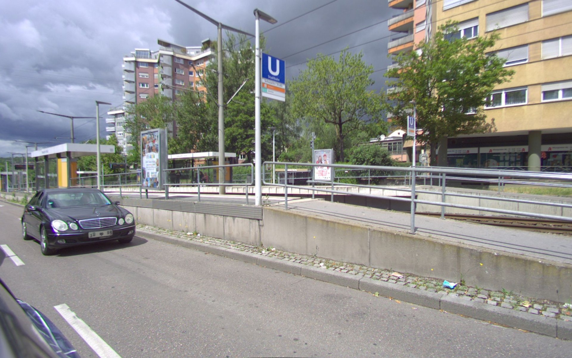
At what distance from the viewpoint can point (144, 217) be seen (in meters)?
9.63

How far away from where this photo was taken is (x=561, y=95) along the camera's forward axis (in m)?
19.2

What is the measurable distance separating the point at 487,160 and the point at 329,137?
66.9ft

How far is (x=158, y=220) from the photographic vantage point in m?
8.98

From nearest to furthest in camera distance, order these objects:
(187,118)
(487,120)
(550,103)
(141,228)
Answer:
(141,228) → (550,103) → (487,120) → (187,118)

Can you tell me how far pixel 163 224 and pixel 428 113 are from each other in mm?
19899

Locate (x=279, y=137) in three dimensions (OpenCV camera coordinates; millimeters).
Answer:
(-289, -6626, 49814)

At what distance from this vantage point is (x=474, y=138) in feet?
83.7

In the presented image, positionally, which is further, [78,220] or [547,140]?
[547,140]

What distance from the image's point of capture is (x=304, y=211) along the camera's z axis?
222 inches

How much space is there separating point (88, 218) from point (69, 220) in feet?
1.16

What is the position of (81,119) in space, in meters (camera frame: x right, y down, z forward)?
(-24.60, -6.97, 36.59)

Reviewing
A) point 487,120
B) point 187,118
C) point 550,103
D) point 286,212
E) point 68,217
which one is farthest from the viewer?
point 187,118

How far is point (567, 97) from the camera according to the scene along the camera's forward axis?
18.8 metres

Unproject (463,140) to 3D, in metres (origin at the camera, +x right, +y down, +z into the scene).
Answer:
(15.95, -3.20, 26.05)

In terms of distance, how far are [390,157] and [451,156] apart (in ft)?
18.5

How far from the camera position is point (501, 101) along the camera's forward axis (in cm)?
2162

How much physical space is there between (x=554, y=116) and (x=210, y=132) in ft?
136

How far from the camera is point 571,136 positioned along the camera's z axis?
71.2ft

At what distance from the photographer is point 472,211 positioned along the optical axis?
11.7 meters

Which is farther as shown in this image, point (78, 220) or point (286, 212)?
point (78, 220)

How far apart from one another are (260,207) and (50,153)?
18604mm

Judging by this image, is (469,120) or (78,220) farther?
(469,120)
